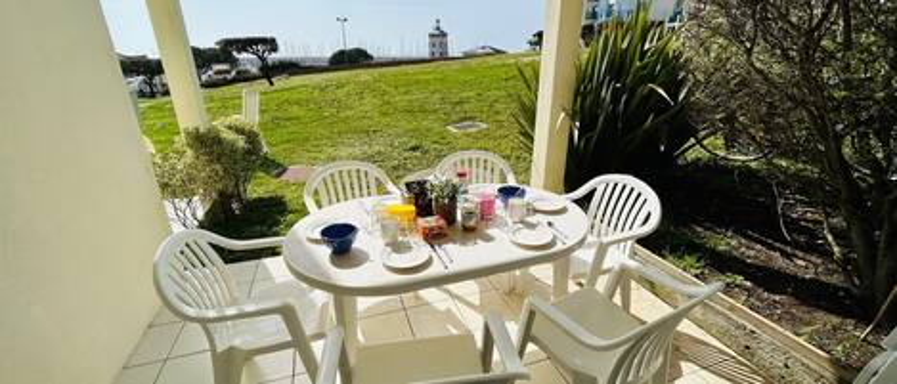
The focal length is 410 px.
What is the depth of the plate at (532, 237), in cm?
158.7
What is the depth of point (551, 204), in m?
1.858
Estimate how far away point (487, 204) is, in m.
1.738
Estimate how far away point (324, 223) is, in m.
1.694
